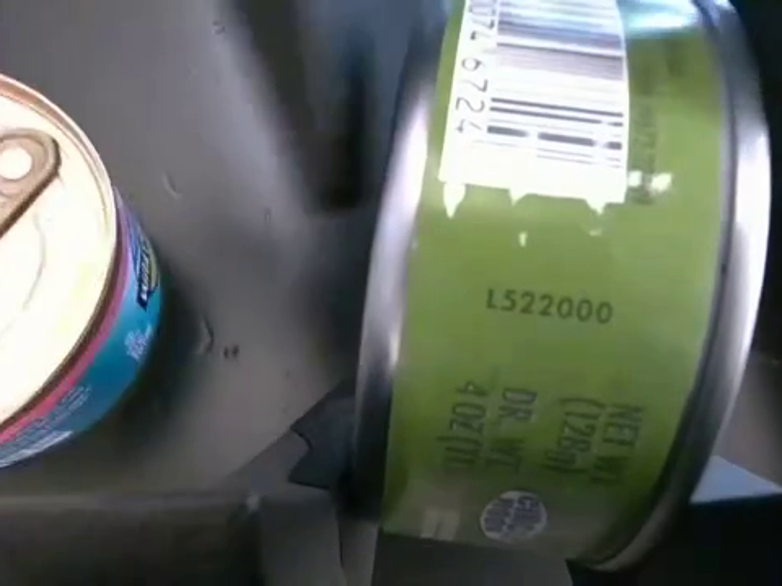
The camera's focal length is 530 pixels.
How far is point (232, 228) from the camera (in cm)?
15.0
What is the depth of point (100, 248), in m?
0.099
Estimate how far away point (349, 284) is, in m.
0.150
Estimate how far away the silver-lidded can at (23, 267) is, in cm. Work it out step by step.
True span ≈ 7.3 cm
Opposite edges: (23, 85), (23, 458)
Apparent span = 458 - 85 = 373 px
Depth = focal length · true span / apparent span = 530 · 7.3 / 373 = 10.4 cm
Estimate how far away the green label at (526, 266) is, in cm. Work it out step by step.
True span ≈ 2.9 cm
Opposite edges: (412, 250), (714, 293)
Apparent span = √((714 - 412)² + (293 - 250)²) = 305 px
Depth = focal length · true span / apparent span = 530 · 2.9 / 305 = 5.0 cm
